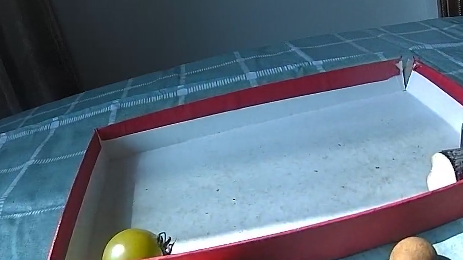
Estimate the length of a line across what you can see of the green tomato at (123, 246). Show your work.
Actual span ≈ 3.0 cm
Edges: (104, 249), (158, 241)
Span in pixels = √((158 − 104)² + (249 − 241)²) = 55 px
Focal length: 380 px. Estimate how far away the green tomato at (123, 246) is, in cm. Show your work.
Distance from the camera = focal length × actual span / span in pixels = 380 × 3.0 / 55 = 20.7 cm
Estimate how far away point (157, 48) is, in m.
1.18
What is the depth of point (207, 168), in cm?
29.4
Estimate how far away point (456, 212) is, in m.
0.17
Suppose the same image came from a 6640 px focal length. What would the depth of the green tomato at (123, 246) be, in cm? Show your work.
Distance from the camera = focal length × actual span / span in pixels = 6640 × 3.0 / 55 = 362.2 cm
